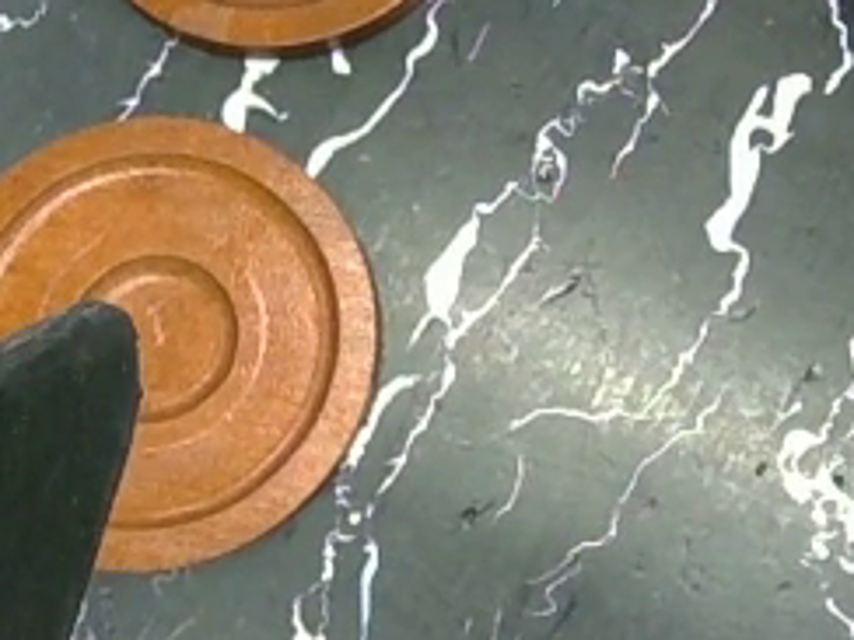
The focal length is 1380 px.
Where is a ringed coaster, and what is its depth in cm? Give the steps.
Location: (176, 222)
Edge pixels: (14, 165), (314, 488)
Span in the image = √((314 - 14)² + (488 - 165)²) = 441 px
Real span ≈ 10.8 cm
Depth = focal length · real span / span in the image = 1380 · 10.8 / 441 = 33.8 cm
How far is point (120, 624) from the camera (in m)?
0.327
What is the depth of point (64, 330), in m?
0.129
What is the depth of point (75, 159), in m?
0.338
